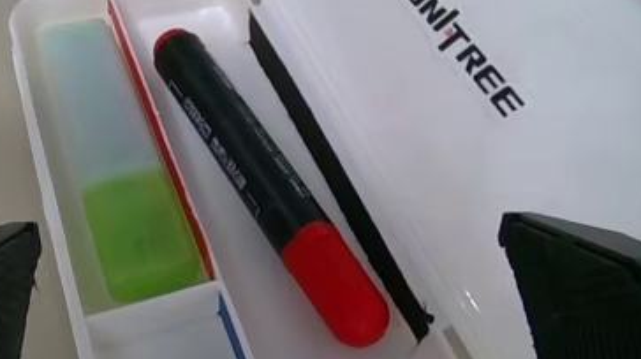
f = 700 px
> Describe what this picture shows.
A white case holds a black and red marker beside a compartment with a green and clear plastic item, with dark gripper jaws at the left and right edges.
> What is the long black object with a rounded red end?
It is a marker pen with a red cap.
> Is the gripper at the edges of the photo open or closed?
The gripper is open, with its two dark jaws wide apart.
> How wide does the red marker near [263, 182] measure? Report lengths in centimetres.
Something like 1.8 cm.
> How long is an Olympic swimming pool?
50 metres
